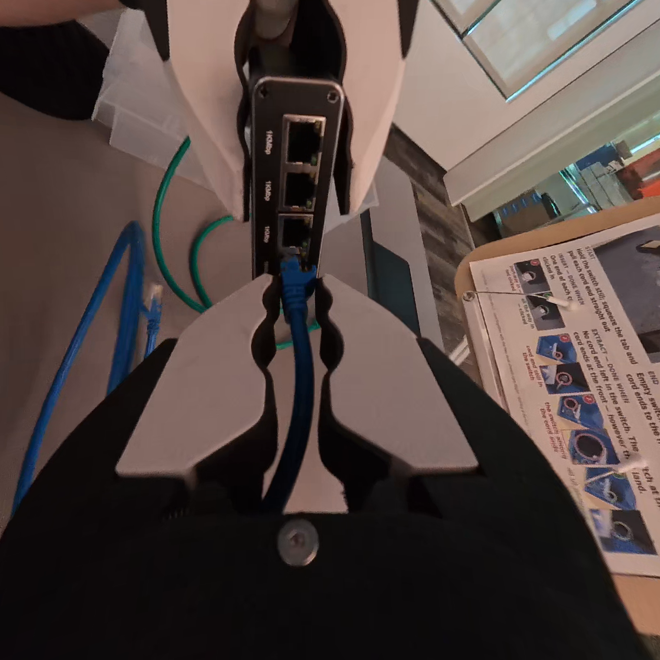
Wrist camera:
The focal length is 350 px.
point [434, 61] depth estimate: 2.504m
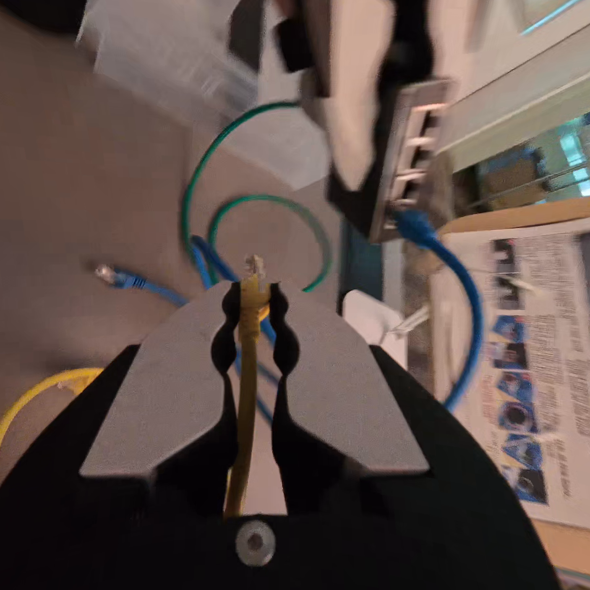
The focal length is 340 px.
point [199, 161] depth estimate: 0.364m
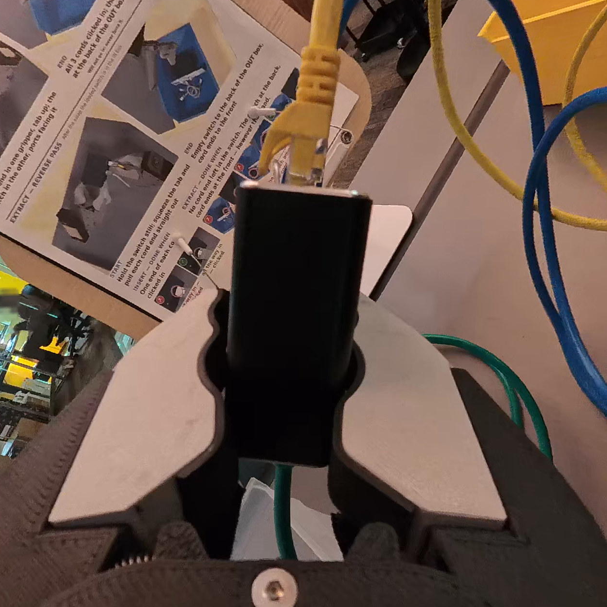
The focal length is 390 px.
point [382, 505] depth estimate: 0.066m
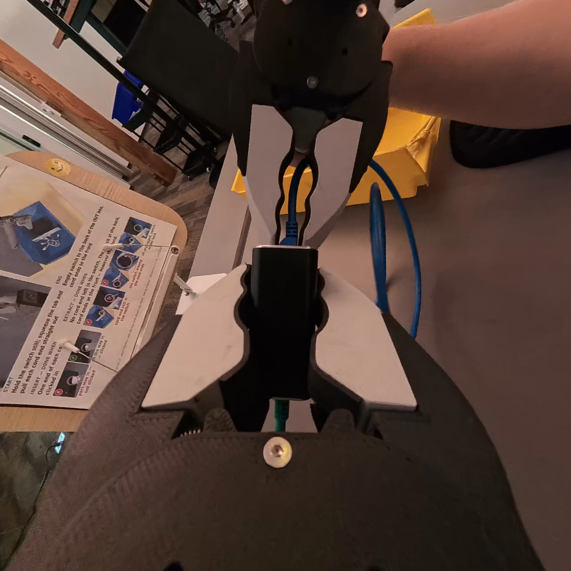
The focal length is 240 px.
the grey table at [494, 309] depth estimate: 0.245m
